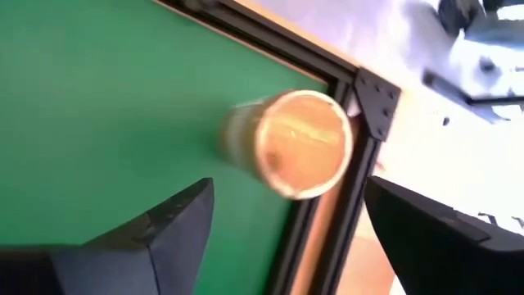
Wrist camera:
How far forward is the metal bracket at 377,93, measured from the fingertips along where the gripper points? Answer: Roughly 7.6 in
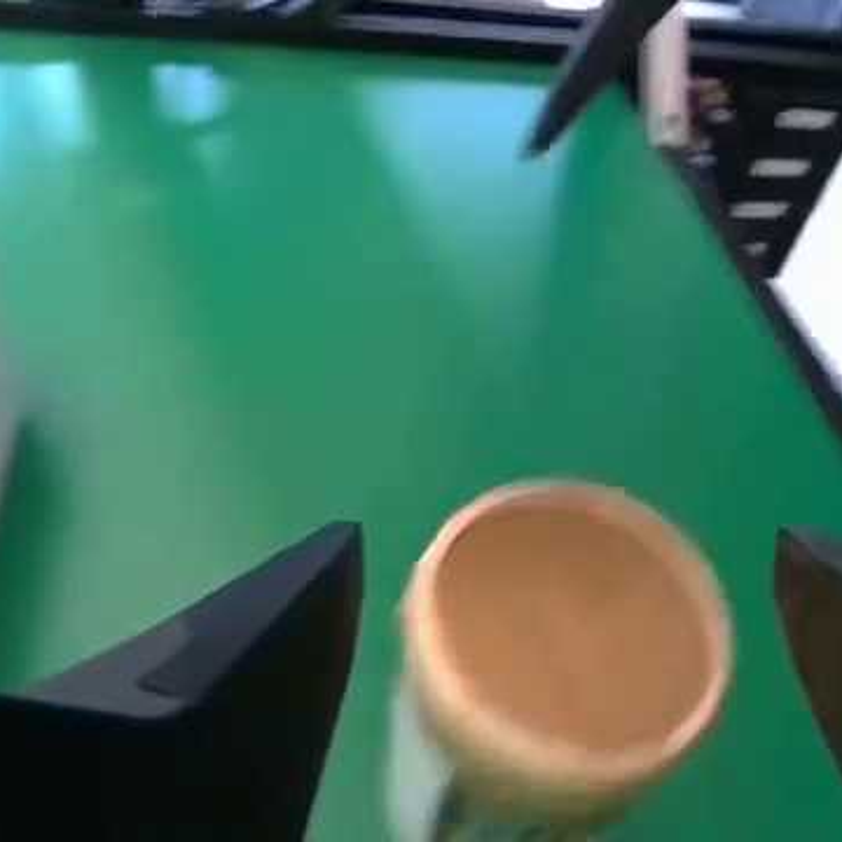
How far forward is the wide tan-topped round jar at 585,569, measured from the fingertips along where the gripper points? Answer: Roughly 1.5 in
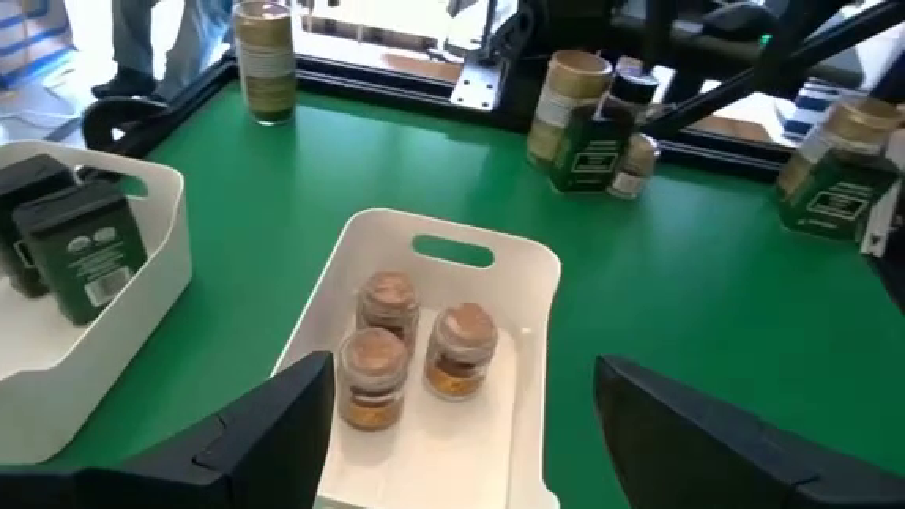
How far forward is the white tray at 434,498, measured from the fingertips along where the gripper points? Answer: Roughly 5.3 in
